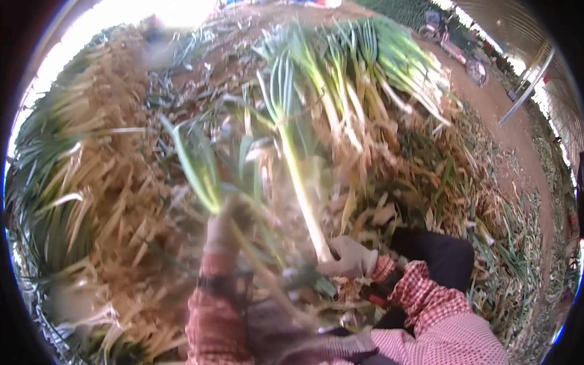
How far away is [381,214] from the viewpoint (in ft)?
2.290

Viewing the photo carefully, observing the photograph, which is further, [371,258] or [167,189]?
[167,189]

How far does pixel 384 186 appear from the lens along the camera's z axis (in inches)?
32.22

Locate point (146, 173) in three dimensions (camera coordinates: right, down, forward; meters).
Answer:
(-0.783, -0.062, 0.824)

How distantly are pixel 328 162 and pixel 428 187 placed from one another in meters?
0.596

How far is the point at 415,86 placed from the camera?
2.525 ft

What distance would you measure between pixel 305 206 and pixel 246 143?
1.146 ft

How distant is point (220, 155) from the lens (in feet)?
2.968

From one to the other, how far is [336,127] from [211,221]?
41.6 centimetres

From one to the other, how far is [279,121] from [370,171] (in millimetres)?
292

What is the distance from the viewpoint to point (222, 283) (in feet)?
0.919

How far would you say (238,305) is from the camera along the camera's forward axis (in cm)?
26.6

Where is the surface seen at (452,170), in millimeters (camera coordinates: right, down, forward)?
(833, -79, 743)

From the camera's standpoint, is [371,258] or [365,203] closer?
[371,258]

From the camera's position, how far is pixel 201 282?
275 mm

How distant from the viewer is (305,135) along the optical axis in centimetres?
57.9

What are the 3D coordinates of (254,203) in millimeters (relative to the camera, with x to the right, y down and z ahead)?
(-149, 83, 752)

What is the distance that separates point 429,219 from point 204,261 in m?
0.840

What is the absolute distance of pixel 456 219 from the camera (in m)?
0.645

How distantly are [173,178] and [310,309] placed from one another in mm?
910
